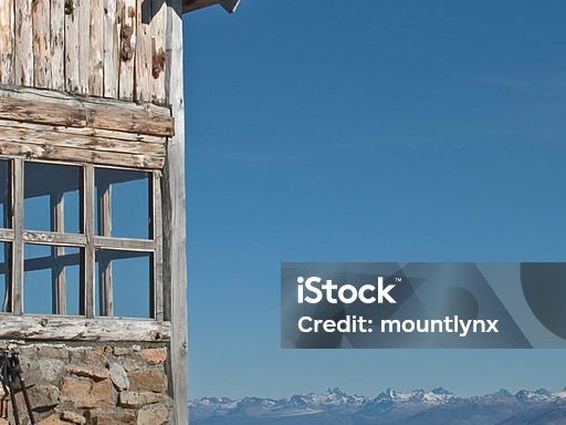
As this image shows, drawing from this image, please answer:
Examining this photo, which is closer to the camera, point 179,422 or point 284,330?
point 179,422

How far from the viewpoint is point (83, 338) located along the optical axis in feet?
53.4

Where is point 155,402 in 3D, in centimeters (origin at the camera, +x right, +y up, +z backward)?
(-137, -204, -1670)

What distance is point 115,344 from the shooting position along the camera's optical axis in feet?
54.3

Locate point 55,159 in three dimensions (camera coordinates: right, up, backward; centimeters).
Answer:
(-240, 55, -1631)

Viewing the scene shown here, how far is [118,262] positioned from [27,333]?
147 cm

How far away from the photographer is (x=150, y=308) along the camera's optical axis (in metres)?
16.9

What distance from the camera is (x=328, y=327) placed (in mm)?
26558

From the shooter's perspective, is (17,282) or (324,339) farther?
(324,339)

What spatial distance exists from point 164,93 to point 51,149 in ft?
5.30

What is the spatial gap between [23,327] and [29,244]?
0.88 metres

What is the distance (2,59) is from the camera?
16.0 m

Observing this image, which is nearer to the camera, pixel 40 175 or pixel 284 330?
pixel 40 175

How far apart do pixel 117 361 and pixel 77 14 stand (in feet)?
12.3

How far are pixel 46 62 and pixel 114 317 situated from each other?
2810 millimetres

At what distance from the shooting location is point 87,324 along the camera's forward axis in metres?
16.3

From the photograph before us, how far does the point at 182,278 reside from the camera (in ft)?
56.5

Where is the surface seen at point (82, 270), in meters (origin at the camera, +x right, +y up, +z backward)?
(-2.13, -0.62, -16.43)

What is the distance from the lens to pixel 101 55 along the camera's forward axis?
1675 cm

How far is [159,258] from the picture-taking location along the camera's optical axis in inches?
671

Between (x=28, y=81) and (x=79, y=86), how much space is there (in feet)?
2.06
